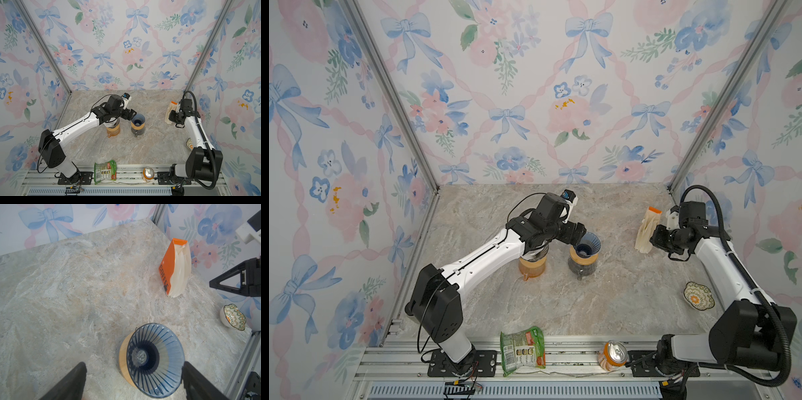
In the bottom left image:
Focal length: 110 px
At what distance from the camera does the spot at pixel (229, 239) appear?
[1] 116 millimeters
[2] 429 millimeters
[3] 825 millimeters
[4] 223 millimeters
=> [2]
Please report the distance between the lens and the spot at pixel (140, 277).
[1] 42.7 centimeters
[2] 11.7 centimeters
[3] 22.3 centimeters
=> [1]
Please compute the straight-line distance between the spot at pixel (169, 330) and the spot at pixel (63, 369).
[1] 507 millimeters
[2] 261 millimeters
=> [2]
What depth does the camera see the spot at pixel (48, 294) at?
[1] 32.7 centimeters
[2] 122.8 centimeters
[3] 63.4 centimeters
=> [1]
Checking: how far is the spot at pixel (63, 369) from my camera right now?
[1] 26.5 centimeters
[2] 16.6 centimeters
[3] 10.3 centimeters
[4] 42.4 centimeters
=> [1]
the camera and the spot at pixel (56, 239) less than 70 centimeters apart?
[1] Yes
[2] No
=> [1]
